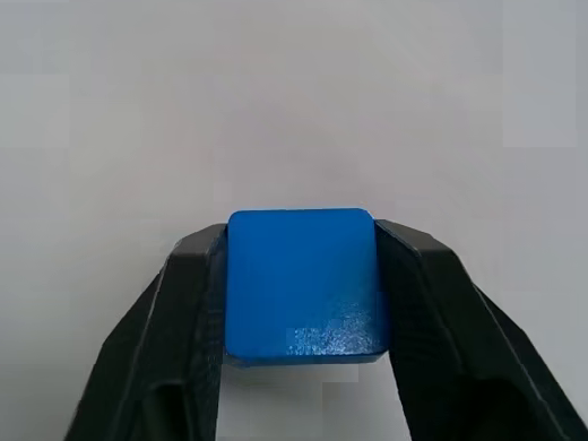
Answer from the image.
**What is the true 3D distance from the small blue block near (302, 292) to pixel (204, 349)?**
0.027 m

**What is the true 3D distance from pixel (316, 342) to pixel (178, 261)?**
0.031 m

**What is the true 3D distance from pixel (277, 262) to pixel (271, 303)?**
0.008 m

**What is the true 3D distance from pixel (212, 375) to pixel (417, 312)?**
0.034 m

